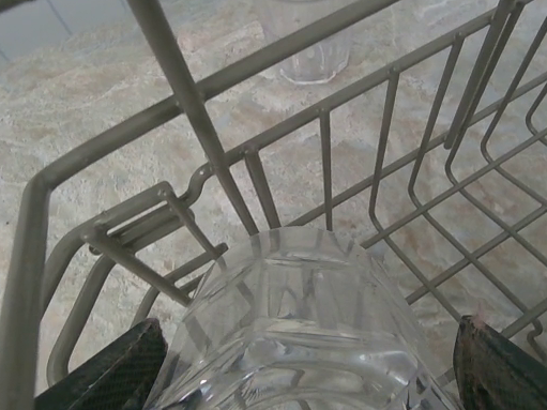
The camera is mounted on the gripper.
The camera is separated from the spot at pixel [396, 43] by 359 mm.
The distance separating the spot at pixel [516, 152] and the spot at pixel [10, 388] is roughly 305 mm.
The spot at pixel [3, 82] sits 393 mm from the camera.
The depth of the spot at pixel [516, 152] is 277 mm.
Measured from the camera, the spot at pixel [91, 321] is 283 mm away.
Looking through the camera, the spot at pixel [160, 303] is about 281 mm away.
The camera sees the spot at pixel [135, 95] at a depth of 367 mm.
